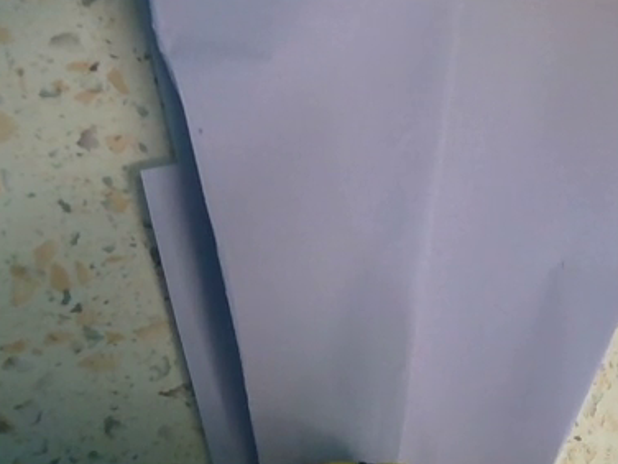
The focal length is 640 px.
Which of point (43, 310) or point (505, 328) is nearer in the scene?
point (43, 310)

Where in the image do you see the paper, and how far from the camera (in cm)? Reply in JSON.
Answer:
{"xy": [436, 167], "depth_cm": 10.0}

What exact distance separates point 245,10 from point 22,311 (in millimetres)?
49

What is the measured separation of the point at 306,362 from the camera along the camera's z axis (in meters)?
0.092

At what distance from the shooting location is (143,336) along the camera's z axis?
0.084m

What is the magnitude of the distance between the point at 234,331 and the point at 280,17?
4.5 cm

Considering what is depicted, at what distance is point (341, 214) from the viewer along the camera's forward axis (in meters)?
0.095

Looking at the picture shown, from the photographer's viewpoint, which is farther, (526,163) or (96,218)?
(526,163)

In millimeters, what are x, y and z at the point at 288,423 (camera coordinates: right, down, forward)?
(-3, 27, 90)

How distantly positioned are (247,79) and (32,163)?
30mm

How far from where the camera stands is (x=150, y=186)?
86 mm

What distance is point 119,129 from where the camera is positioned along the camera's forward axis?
0.278ft

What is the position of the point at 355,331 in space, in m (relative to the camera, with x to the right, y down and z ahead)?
(0.007, 0.015, 0.095)

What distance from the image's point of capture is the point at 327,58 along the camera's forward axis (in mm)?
95

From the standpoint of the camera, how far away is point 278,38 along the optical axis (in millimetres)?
92

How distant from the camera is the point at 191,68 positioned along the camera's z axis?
0.088m

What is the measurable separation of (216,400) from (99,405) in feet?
0.049
